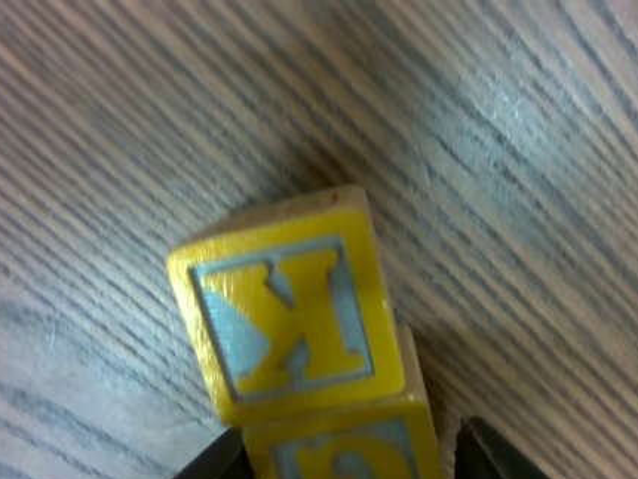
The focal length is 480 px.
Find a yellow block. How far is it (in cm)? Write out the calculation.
Location: (279, 288)
Endpoints: (188, 331), (383, 287)
Apparent size = sqrt((383 - 188)^2 + (331 - 287)^2) = 200 px
Actual size ≈ 2.9 cm
Depth = focal length * actual size / apparent size = 480 * 2.9 / 200 = 7.0 cm
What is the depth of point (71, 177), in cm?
9.4
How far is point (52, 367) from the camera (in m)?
0.105
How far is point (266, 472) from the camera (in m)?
0.076
